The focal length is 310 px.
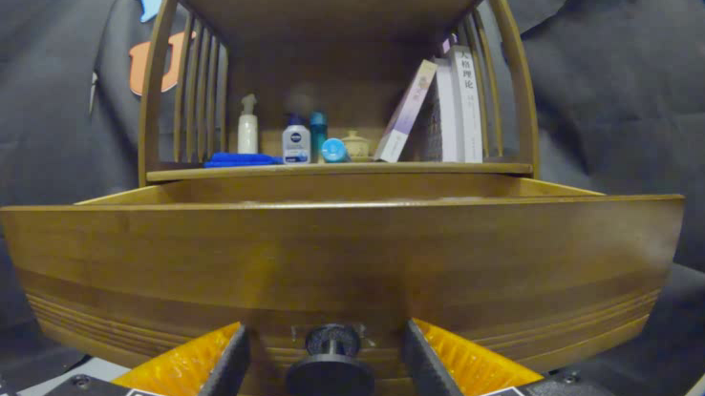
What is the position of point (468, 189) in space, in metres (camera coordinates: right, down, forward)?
(0.144, -0.013, 0.363)

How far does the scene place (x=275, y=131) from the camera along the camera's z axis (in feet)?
2.28

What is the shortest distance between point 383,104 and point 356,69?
0.12 m

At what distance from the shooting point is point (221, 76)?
0.63 m

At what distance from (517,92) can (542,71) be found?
666mm

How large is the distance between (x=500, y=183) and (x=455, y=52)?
1.090 feet

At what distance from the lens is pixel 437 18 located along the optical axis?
527 millimetres

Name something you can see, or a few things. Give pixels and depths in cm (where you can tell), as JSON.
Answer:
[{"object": "blue cloth", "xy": [241, 159]}, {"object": "cabinet", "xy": [335, 31], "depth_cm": 60.7}, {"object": "countertop", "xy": [340, 170], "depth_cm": 35.7}, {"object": "drawer", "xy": [340, 260]}]

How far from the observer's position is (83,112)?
0.80 metres

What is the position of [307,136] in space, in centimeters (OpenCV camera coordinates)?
(-9.7, -15.4, 65.6)

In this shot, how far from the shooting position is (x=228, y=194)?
35.8 cm

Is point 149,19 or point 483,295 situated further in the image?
point 149,19

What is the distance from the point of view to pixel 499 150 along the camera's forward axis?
468 mm

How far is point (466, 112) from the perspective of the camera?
20.24 inches

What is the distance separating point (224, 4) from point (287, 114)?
338 millimetres

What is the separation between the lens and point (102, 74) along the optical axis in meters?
0.84

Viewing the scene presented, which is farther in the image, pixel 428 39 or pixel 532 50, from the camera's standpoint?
pixel 532 50

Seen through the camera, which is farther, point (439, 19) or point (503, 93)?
point (503, 93)
